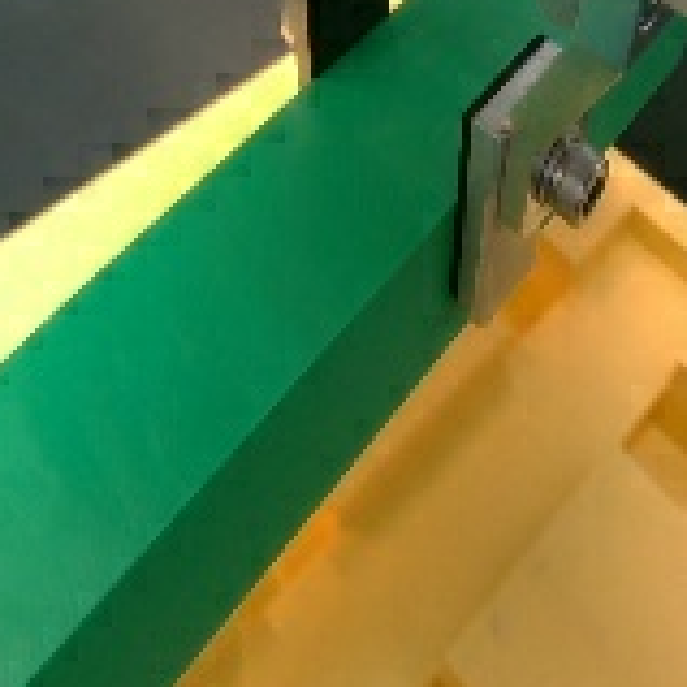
How far is the point at column 162, row 676 away from the point at column 209, row 628 (meters)? A rough figure will do. About 0.01 m
Which is further into the scene, the point at column 179, row 265 or the point at column 490, row 365? The point at column 490, row 365
I'd like the distance from the camera to the point at column 408, row 507. Measure in meters. A rough figure will do. About 0.19 m
Depth difference? the point at column 637, row 594 vs. the point at column 196, row 283. Measure in meters. A rough figure will do. About 0.05 m
